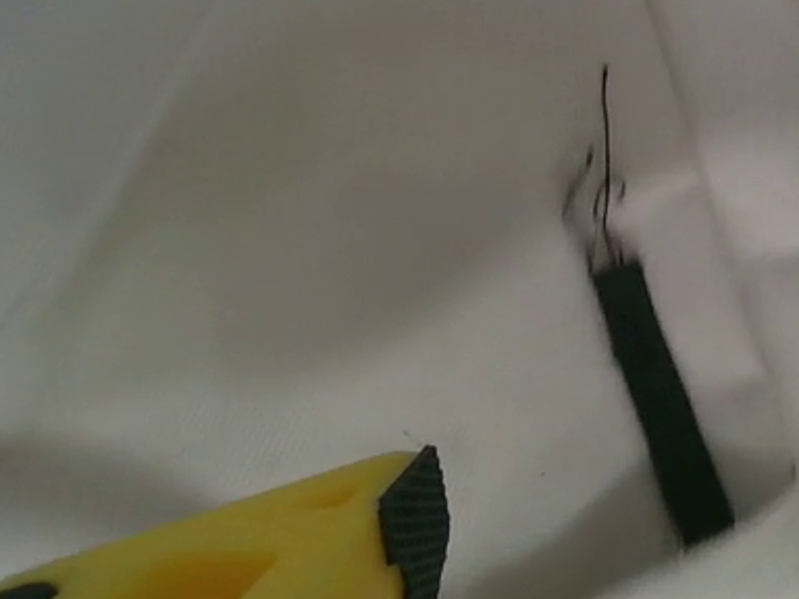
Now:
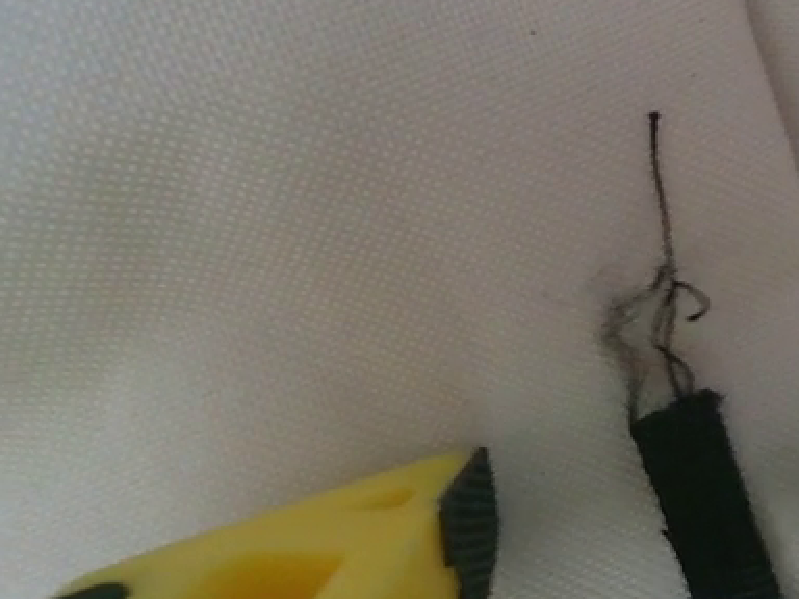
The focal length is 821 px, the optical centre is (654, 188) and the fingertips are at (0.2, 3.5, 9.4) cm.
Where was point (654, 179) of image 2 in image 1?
[602, 109]
